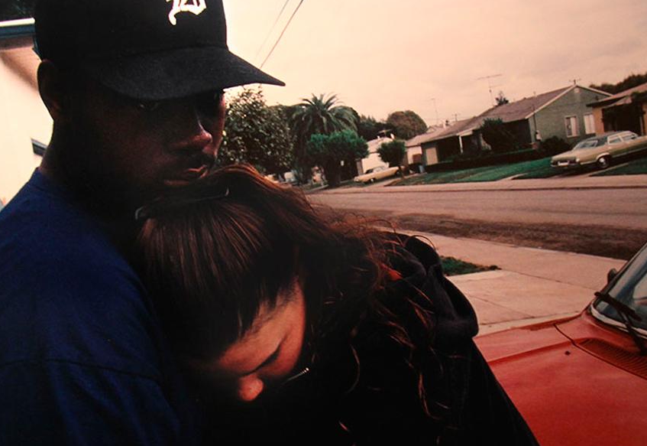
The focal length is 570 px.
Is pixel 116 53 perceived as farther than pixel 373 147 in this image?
No

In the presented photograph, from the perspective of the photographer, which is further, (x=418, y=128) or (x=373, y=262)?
(x=418, y=128)

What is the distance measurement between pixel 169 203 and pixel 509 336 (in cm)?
201

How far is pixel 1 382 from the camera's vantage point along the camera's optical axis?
59 centimetres

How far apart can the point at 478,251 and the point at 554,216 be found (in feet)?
13.1

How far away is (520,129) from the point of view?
4171 cm

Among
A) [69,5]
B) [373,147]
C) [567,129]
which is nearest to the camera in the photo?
[69,5]

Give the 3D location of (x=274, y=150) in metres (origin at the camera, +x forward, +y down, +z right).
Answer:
(7.71, -0.98, -0.66)

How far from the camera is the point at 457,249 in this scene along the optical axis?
39.9 ft

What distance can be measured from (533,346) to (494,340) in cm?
29

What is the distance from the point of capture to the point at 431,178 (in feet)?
128

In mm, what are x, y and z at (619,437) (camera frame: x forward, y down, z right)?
(1443, 559, 772)

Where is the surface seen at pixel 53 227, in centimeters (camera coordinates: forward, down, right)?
(74, 1, -34)

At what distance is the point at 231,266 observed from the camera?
2.91ft

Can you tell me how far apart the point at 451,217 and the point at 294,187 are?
17193 millimetres

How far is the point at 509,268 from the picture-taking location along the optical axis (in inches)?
364

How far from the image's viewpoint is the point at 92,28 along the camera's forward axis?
31.7 inches

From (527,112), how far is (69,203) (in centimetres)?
4429

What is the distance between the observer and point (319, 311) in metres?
0.97

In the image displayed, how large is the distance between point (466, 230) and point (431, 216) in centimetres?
429

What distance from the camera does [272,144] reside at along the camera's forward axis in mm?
7665

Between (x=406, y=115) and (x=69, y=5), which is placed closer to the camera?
(x=69, y=5)

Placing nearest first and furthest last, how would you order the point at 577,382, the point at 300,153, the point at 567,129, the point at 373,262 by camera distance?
the point at 373,262, the point at 577,382, the point at 300,153, the point at 567,129
